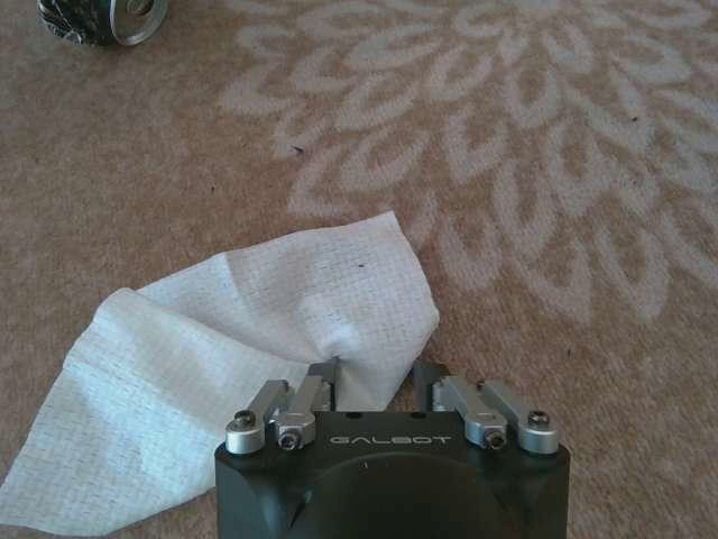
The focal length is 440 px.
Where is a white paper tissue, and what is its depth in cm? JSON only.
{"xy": [177, 353], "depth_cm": 21.1}
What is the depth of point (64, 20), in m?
0.278
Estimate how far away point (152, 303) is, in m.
0.223
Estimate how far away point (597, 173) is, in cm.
25.8
